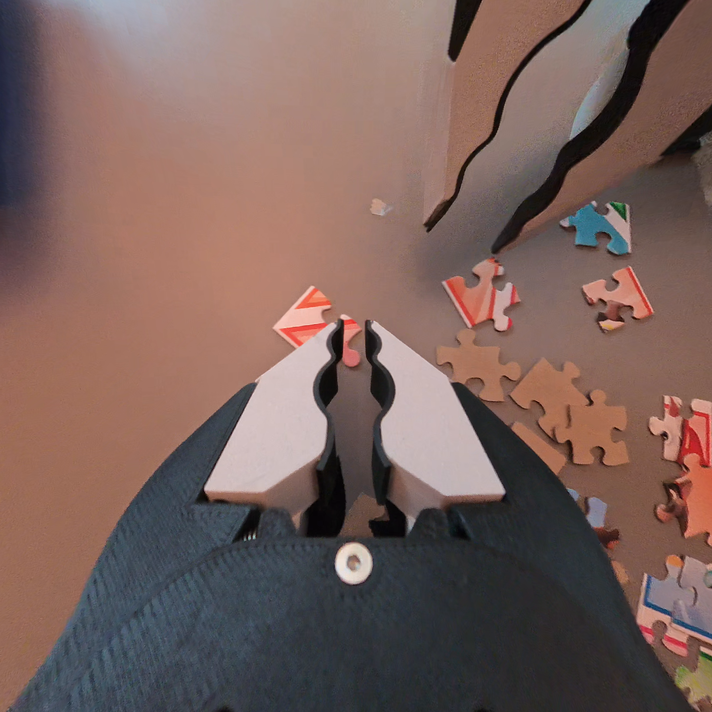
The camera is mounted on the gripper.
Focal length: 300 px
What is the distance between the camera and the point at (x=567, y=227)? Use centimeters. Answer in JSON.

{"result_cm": 19.6}

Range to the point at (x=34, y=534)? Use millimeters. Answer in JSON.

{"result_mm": 143}

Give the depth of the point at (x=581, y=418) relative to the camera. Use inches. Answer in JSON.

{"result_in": 7.0}

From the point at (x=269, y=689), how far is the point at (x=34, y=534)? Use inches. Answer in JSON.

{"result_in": 7.2}

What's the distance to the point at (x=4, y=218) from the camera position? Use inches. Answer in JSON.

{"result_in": 6.3}

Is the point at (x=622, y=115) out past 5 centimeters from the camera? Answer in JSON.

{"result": true}

